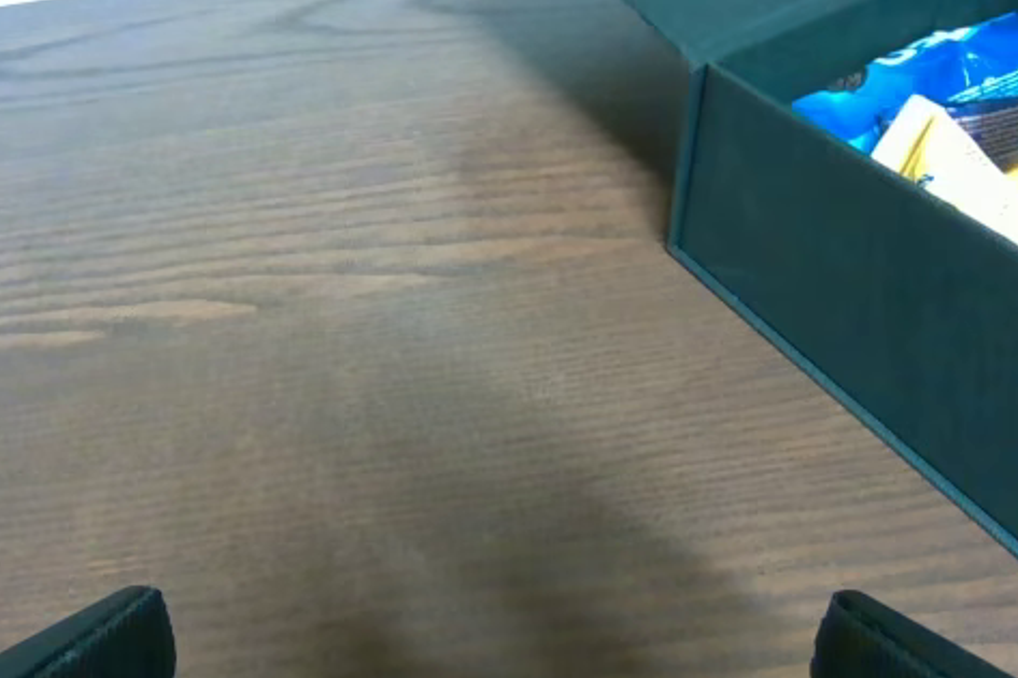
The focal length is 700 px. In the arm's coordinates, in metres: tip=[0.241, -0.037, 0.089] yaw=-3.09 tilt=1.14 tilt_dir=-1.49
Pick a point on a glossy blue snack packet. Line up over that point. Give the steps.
Glossy blue snack packet: at (1006, 57)
Where the gripper would land: below the picture
Offset right in the picture ≈ 0.196 m
Offset up in the picture ≈ 0.229 m
Picture right, in the arm's axes = (cos(yaw), sin(yaw)) = (cos(-3.09), sin(-3.09)) = (-0.999, -0.052)
Picture up, in the arm's axes = (-sin(yaw), cos(yaw)) = (0.052, -0.999)
Move = offset right × picture right + offset up × picture up = 0.196 × (-0.999, -0.052) + 0.229 × (0.052, -0.999) = (-0.184, -0.239) m
Target = tip + move = (0.241, -0.037) + (-0.184, -0.239) = (0.057, -0.276) m
Length of the move = √((-0.184)² + (-0.239)²) = 0.302 m
Already lined up (within 0.02 m)? 0.302 ≥ 0.02, so no
